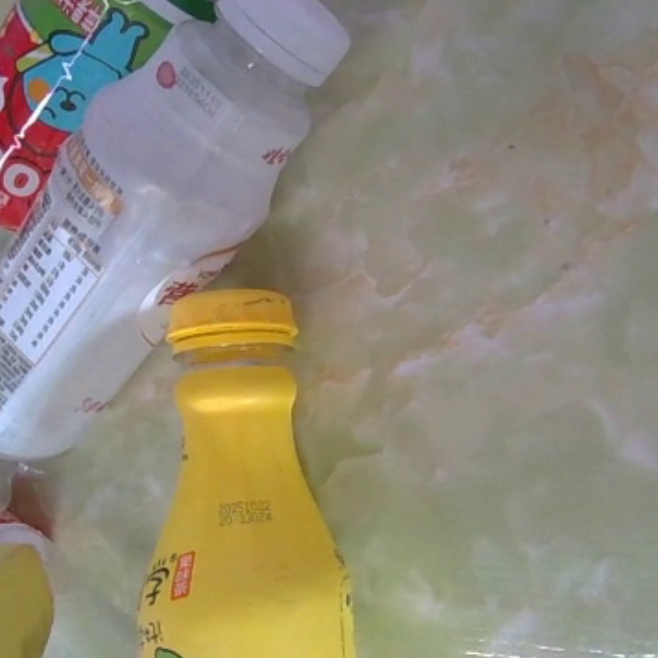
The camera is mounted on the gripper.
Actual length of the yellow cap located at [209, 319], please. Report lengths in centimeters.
4 cm.
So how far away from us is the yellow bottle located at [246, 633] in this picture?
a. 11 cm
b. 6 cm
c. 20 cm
c
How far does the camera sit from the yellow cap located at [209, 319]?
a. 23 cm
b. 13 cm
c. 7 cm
a
